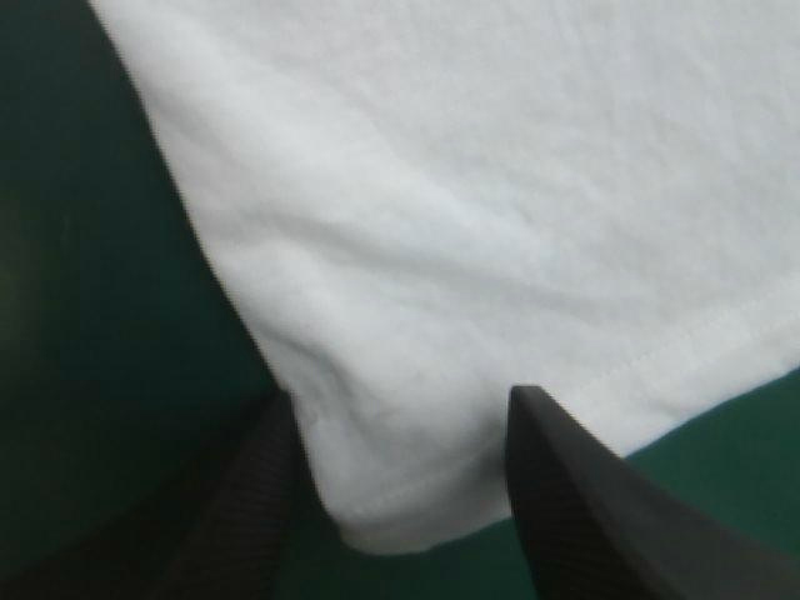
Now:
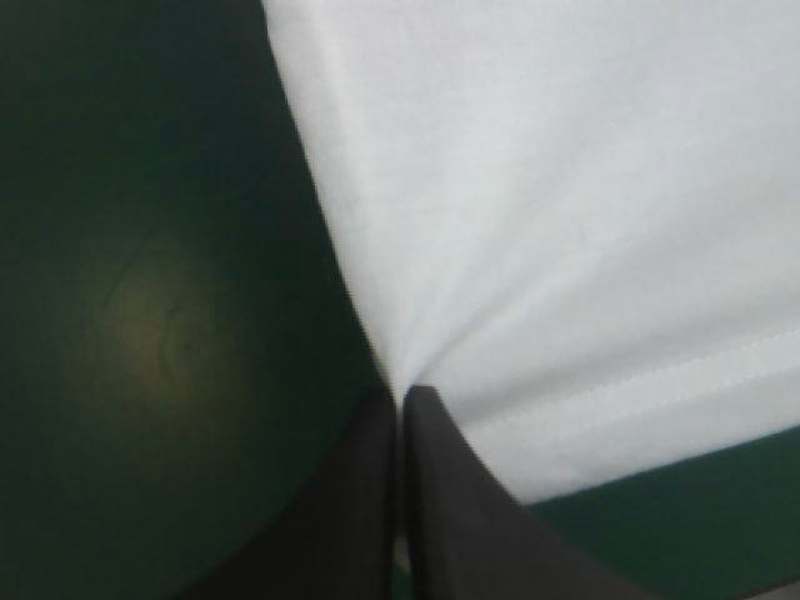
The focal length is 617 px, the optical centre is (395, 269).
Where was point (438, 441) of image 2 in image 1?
on the gripper
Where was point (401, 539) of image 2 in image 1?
on the gripper
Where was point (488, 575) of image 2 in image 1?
on the gripper
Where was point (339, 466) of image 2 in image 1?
on the gripper
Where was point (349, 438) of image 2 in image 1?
on the gripper
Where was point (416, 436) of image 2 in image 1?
on the gripper
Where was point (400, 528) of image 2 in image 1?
on the gripper
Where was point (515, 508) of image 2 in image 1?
on the gripper
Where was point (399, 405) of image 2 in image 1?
on the gripper
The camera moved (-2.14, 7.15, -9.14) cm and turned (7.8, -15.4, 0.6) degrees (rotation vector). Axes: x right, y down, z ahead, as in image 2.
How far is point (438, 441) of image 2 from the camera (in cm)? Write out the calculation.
In image 1: it moves with the camera, so can't triangulate
Depth by eye ≈ 9.3 cm
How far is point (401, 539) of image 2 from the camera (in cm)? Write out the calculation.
In image 1: it moves with the camera, so can't triangulate
Depth by eye ≈ 11.2 cm
